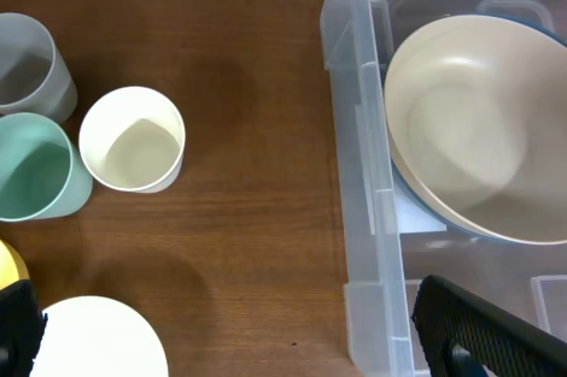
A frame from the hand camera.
1. To centre the green cup in the next shot, should the wrist yaw right or left?
Left
2. Where should a robot be, left or right of the small bowl at [501, 106], to pull it away from the side edge of the picture it's nearest?
Left
